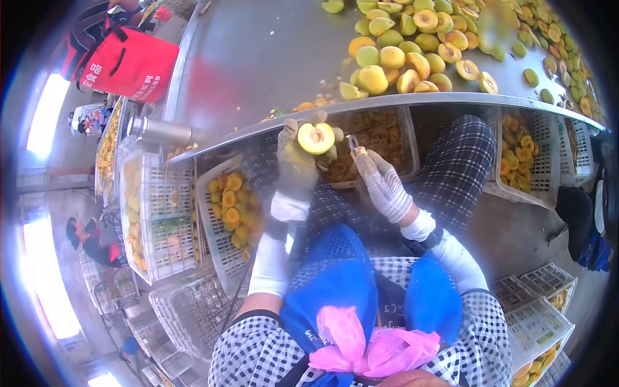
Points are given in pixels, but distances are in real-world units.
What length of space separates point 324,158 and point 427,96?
9.49 inches

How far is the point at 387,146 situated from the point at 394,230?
37.1cm

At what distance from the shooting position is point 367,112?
25.59 inches

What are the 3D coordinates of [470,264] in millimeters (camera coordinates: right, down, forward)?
(273, 119, 261)

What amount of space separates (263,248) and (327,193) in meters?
0.20

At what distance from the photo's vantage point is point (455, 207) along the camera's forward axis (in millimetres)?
311

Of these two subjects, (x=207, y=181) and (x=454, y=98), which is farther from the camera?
(x=207, y=181)

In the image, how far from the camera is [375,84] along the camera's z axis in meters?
0.33

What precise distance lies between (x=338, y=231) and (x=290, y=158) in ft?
0.45

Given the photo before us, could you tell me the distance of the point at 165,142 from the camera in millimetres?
569

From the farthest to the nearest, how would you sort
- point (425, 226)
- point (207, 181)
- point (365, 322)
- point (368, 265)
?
1. point (207, 181)
2. point (425, 226)
3. point (368, 265)
4. point (365, 322)

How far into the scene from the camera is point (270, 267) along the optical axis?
34.2 centimetres

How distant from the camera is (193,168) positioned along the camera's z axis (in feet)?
2.45

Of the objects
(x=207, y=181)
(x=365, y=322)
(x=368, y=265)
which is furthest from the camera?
(x=207, y=181)

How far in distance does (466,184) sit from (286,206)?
0.34 metres

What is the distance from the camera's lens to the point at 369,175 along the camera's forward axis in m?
0.28

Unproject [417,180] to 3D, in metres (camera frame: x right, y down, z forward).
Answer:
(0.206, -0.037, 0.373)

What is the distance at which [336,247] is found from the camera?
0.28m

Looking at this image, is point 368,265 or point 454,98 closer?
point 368,265

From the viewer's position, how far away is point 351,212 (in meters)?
0.45

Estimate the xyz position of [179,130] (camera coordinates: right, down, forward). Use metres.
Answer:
(-0.504, -0.245, 0.560)

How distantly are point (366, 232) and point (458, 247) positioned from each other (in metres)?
0.19

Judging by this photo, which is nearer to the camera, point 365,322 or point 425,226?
point 365,322
